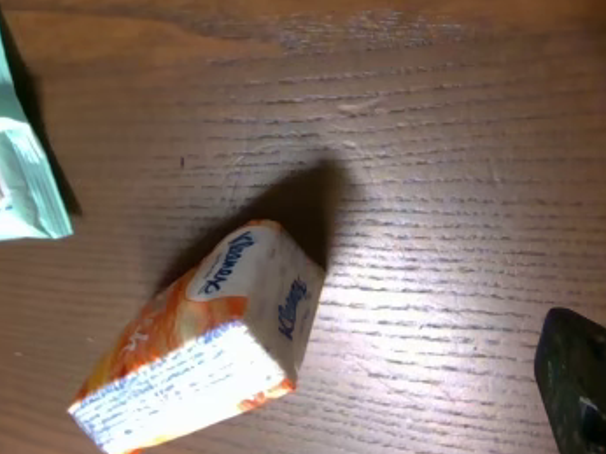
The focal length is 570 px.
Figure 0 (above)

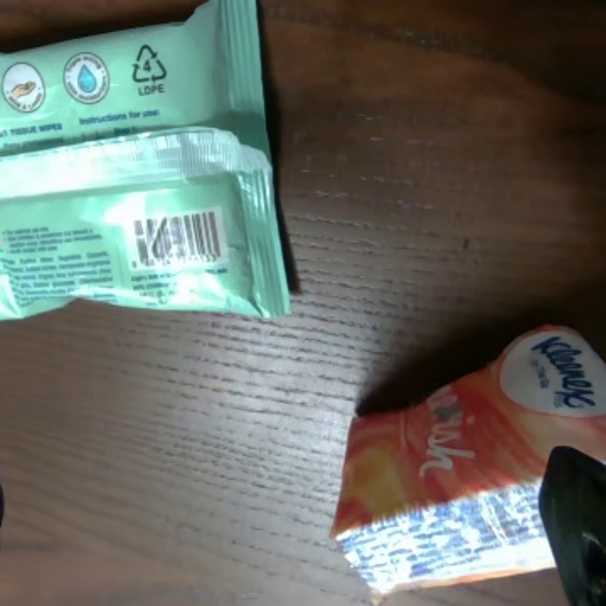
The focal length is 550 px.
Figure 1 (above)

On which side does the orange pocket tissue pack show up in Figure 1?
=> right
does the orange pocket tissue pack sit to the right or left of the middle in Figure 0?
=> left
